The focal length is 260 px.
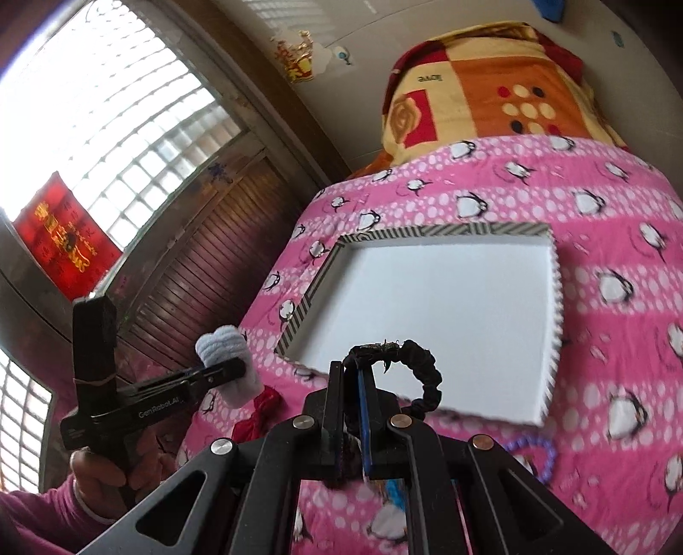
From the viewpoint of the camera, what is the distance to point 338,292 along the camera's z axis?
409 millimetres

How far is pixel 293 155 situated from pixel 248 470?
877 mm

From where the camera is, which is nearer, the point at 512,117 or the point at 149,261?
the point at 512,117

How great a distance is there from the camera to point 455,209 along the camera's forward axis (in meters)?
0.368

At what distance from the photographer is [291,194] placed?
762mm

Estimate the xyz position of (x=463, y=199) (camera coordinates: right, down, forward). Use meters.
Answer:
(0.189, -0.164, 0.363)

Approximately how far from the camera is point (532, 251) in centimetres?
26.2

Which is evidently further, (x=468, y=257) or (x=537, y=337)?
(x=468, y=257)

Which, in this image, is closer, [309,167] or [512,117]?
[512,117]

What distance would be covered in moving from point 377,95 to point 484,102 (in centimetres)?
35.8

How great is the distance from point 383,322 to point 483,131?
41.6cm

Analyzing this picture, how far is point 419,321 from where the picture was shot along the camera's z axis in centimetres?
30.2

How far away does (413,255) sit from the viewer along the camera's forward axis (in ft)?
1.210

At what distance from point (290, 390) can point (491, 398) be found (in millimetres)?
256

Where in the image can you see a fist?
(100, 470)

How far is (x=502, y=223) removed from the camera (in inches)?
10.62

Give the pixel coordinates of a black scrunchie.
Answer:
(421, 376)

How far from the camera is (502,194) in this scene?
1.061 feet

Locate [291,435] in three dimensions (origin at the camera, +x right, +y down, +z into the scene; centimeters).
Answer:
(-1.5, 3.8, 6.9)
